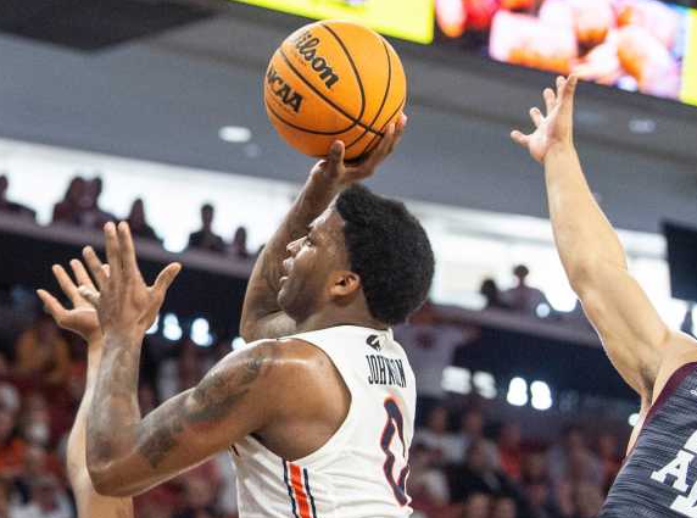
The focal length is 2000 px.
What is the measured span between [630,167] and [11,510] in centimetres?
986

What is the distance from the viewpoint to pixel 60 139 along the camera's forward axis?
21.5 meters

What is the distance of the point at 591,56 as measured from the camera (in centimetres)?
1672

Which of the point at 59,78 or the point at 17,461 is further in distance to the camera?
the point at 59,78

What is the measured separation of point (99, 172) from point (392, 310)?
1795cm

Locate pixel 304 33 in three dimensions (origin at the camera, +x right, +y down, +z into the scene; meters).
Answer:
(-0.11, -0.58, 5.13)

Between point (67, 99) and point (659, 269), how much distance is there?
28.8 feet

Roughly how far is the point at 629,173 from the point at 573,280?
52.7 ft

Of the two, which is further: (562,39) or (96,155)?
(96,155)

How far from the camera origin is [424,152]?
20.8 m

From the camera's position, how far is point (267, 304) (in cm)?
489

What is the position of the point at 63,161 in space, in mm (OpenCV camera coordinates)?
(-3161, -1086, 22111)

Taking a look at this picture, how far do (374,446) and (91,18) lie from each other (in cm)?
1131

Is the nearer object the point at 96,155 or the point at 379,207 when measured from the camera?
the point at 379,207

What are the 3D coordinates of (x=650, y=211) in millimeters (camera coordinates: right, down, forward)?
(3307, -518, 22185)

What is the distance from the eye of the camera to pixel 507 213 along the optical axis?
23.5 metres

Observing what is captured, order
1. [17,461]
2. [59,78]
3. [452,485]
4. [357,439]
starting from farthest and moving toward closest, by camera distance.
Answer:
[59,78]
[452,485]
[17,461]
[357,439]

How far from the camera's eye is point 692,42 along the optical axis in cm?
1712

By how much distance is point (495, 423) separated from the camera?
17.4 metres

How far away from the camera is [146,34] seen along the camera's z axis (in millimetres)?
15802

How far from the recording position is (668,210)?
22.0m

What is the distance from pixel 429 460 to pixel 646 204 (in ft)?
23.0

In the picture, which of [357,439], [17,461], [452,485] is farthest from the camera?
[452,485]
